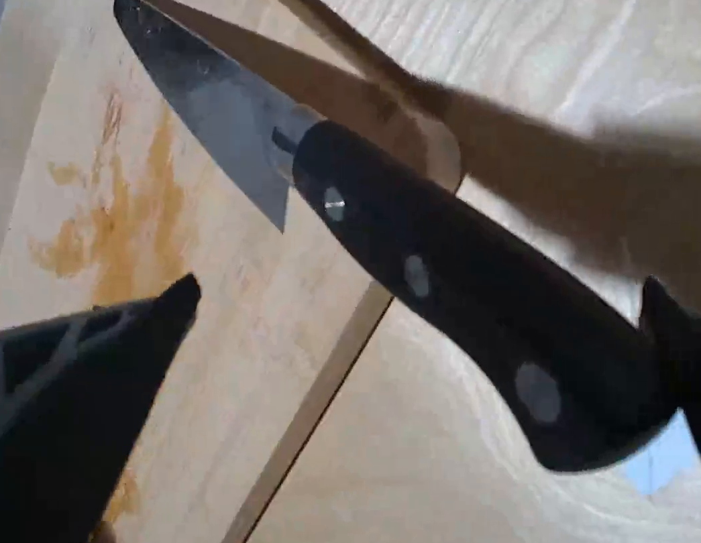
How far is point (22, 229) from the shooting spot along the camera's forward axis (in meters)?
0.398

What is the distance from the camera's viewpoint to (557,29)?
0.165m

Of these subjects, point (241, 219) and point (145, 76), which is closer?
point (241, 219)

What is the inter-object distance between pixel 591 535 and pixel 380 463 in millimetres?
75

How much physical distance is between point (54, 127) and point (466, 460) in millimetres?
285

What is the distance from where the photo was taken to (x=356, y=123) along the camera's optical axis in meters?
0.198

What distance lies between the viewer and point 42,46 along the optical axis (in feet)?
1.375

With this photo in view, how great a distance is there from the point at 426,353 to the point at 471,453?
0.032 m

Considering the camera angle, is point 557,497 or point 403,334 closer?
point 557,497

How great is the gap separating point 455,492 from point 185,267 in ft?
0.440

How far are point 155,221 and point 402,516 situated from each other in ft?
0.503

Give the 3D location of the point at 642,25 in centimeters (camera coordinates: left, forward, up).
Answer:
(-7.3, 14.8, 5.9)

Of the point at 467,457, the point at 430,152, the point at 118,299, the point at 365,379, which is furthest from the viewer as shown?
the point at 118,299

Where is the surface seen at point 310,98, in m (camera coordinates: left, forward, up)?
(0.014, 0.210, 0.055)

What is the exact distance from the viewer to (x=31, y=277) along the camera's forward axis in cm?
39.1

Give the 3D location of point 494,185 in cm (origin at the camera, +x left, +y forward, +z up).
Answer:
(-4.1, 18.6, 2.3)

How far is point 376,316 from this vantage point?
0.687 feet

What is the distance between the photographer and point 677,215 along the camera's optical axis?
0.492 feet

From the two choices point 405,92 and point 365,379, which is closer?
point 405,92

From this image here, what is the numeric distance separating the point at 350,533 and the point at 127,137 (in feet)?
0.630

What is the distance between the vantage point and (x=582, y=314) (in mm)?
97

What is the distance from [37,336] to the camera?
0.090 meters

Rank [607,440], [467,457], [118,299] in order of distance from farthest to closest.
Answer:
[118,299] > [467,457] > [607,440]
